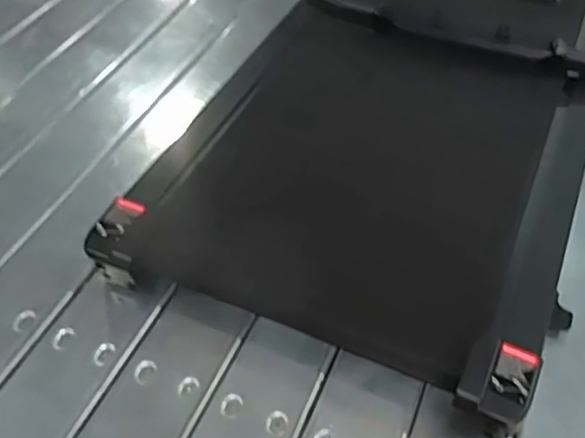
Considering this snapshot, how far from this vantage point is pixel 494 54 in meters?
0.778

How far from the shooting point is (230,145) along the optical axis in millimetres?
774

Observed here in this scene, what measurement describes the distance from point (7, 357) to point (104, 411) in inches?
5.01

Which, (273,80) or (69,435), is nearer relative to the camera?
(69,435)

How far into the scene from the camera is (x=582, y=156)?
73.6 centimetres

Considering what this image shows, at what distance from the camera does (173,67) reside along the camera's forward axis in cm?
99.9

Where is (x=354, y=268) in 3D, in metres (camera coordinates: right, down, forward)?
(0.079, 0.060, 0.740)

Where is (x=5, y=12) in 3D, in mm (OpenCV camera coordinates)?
(-504, -376, 1145)

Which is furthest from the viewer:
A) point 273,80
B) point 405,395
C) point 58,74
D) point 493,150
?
point 58,74

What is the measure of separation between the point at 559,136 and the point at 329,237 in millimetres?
342

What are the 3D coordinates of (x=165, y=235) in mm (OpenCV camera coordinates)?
(-141, 15, 736)

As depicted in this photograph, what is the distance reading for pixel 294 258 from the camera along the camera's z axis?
2.467ft

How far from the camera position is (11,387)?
689 mm

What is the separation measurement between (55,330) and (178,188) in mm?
197

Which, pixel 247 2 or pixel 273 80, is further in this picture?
pixel 247 2

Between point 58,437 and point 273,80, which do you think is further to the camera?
point 273,80

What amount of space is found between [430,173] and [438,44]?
20.8cm

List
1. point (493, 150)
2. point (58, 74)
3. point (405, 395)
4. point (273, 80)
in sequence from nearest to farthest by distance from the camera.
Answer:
point (405, 395)
point (493, 150)
point (273, 80)
point (58, 74)

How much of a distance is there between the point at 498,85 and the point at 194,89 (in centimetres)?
48.0

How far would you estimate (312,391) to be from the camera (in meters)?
0.641

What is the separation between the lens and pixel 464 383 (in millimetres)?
551

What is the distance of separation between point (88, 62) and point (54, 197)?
0.986 ft

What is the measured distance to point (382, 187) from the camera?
2.525ft
